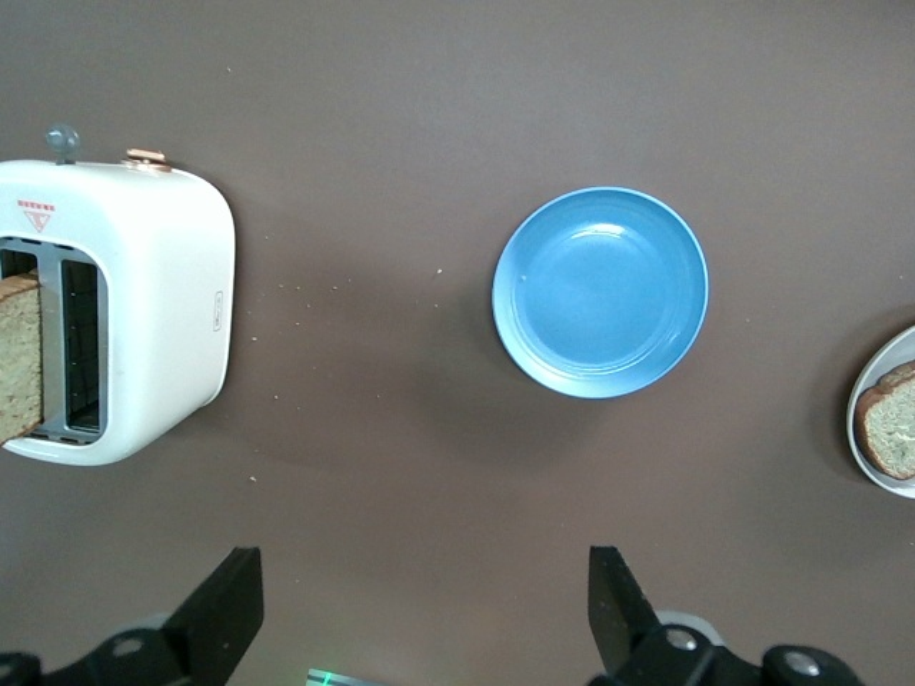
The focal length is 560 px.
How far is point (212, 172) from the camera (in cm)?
51.6
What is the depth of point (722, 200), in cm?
51.1
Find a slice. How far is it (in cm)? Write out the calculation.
Location: (20, 310)
Edges: (21, 275), (21, 435)
Apparent size = 435 − 275 = 160 px
Physical size ≈ 11.5 cm
Depth = focal length × physical size ÷ apparent size = 560 × 11.5 ÷ 160 = 40.2 cm
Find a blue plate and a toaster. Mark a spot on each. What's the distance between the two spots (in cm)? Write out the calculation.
Blue plate: at (602, 275), depth ≈ 52.7 cm
Toaster: at (129, 242), depth ≈ 37.4 cm
Gap in the image plane ≈ 36.0 cm
Depth gap = 52.7 − 37.4 = 15.3 cm
Distance = √(gap in the image plane² + depth gap²) = √(36.0² + 15.3²) = 39.1 cm
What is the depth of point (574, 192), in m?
0.489
